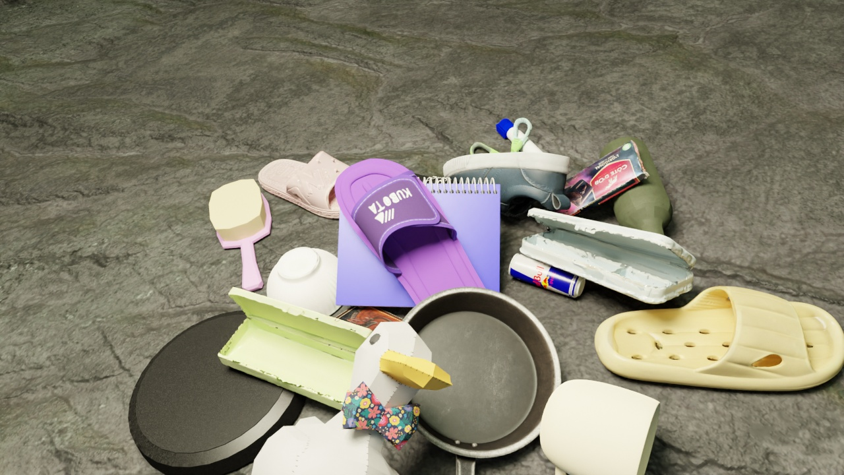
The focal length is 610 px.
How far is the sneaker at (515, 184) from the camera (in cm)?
87.4
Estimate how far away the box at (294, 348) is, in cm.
69.9
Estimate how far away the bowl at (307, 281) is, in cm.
83.2
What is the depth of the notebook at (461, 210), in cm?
78.9
